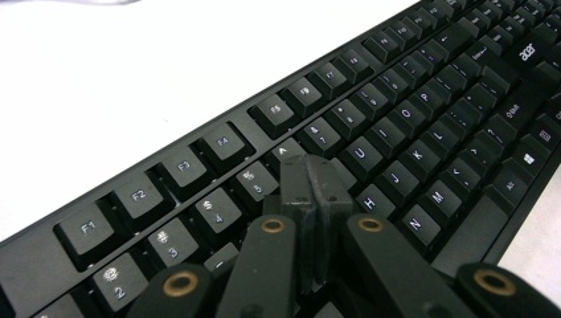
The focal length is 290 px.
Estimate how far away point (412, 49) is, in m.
0.175
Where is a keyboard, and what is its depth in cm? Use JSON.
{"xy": [435, 90], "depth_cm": 15.7}
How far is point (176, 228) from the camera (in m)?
0.102
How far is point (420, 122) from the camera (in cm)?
14.4
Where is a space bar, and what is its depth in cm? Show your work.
Location: (465, 249)
Opposite edges: (457, 229), (486, 251)
Apparent size = sqrt((486 - 457)^2 + (251 - 229)^2) = 36 px
Physical size ≈ 1.6 cm
Distance from the camera = focal length * physical size / apparent size = 290 * 1.6 / 36 = 12.9 cm
